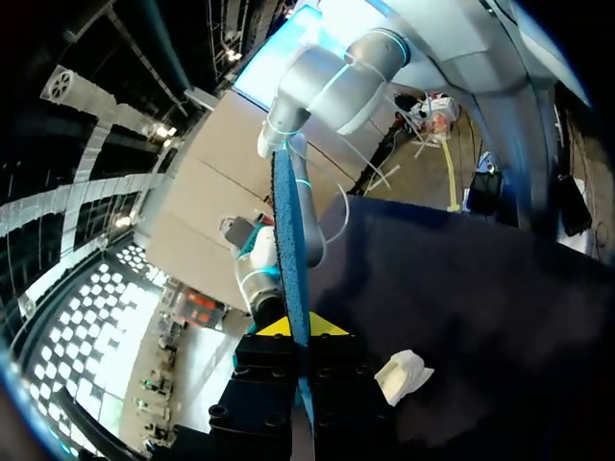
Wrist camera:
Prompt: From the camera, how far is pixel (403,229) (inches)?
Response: 24.0 inches.

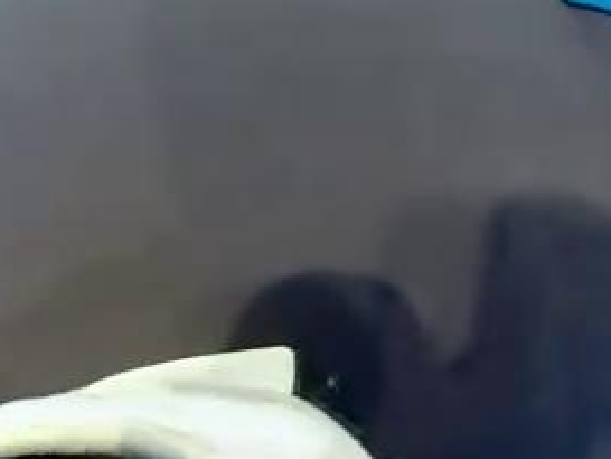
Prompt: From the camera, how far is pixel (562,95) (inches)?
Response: 7.9 inches.

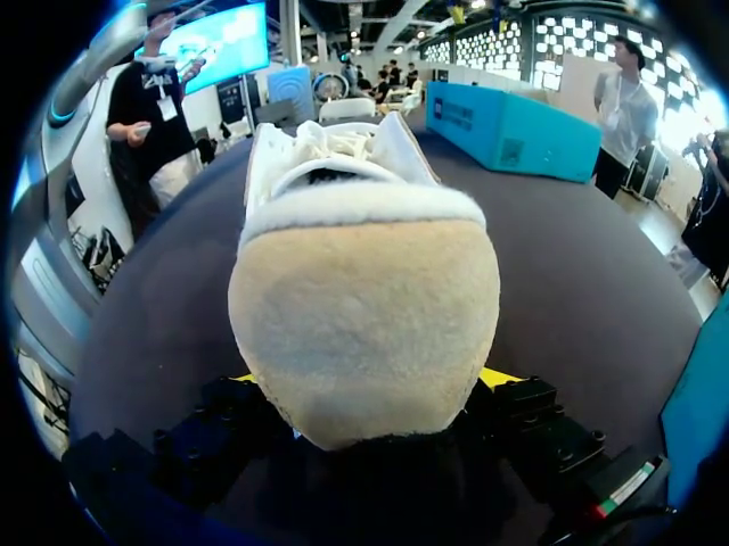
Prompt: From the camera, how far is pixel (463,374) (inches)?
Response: 2.4 inches.

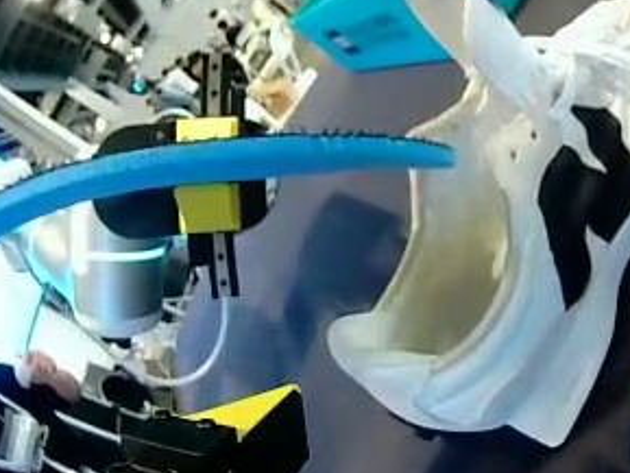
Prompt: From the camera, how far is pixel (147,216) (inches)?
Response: 10.4 inches.

